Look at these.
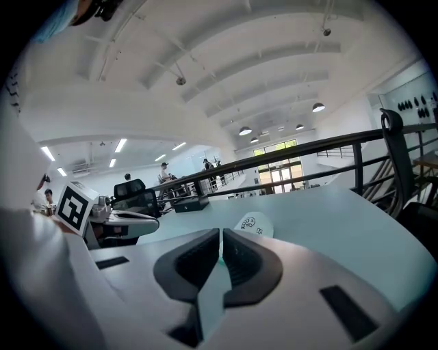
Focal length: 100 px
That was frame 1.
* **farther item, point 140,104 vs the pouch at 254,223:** Point 140,104
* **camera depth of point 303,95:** 3.49 metres
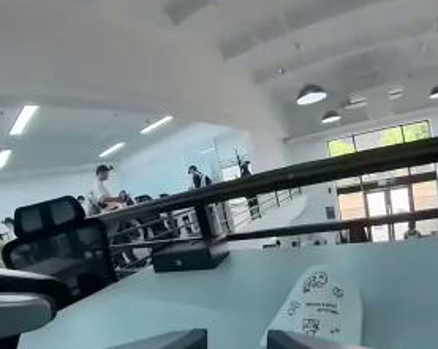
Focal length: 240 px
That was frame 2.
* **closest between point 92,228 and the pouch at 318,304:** The pouch at 318,304
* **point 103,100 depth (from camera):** 2.76 metres
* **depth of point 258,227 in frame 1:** 0.29 metres
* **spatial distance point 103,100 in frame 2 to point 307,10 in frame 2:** 3.96 metres
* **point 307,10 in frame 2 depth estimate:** 4.02 metres
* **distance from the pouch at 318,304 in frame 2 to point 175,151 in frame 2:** 6.06 metres
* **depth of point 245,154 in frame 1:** 6.84 metres
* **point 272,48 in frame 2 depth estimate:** 4.91 metres
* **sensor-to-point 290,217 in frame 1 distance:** 0.35 metres
